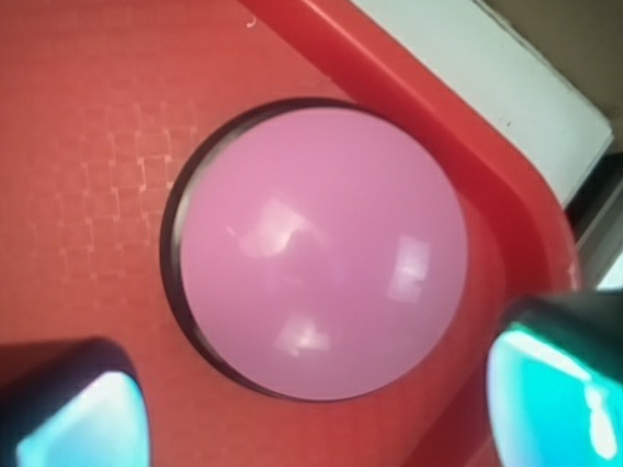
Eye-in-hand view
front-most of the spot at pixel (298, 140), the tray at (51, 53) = The spot at pixel (298, 140).
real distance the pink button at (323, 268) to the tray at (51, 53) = 4.2 in.
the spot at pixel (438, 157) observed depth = 5.8 in.
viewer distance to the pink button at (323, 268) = 4.4 in.
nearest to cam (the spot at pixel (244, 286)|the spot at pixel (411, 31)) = The spot at pixel (244, 286).
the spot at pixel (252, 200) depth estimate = 4.3 in.
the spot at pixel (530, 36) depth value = 6.3 in.
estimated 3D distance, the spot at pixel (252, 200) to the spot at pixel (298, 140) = 0.7 in.
